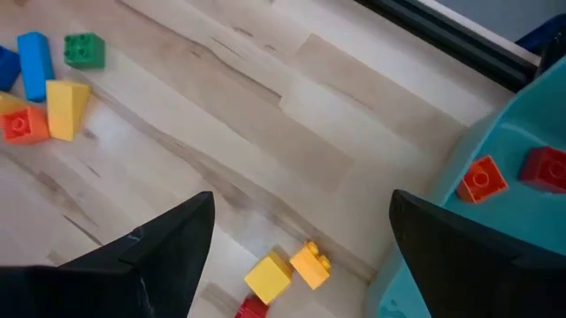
If the robot collected items in top-down order as shown in the photo, which of the yellow block at 67,93 or the red cube at 543,172 would be collected later?

the red cube

If the red cube at 543,172 is struck on the side facing away from the yellow block at 67,93, which way does it get knocked from the camera's view, left or right?

left

Cutting a strip off one side of this photo to lose the red cube at 543,172 but keep the orange block at 26,131, which side should I cut, right or left?

right

